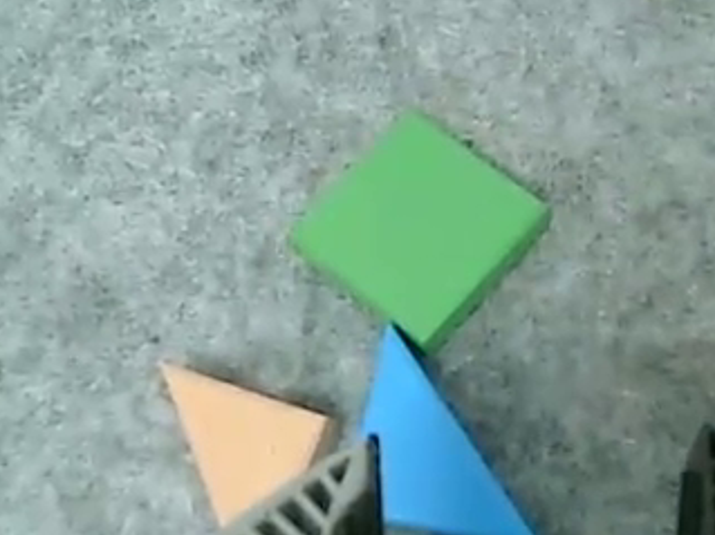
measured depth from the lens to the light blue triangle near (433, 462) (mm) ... 157
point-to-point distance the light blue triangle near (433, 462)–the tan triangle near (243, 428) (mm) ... 31
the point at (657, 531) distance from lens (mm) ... 153
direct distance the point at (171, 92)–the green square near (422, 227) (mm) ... 63
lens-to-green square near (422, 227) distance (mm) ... 171
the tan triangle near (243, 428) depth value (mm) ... 166
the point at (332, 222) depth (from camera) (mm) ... 175
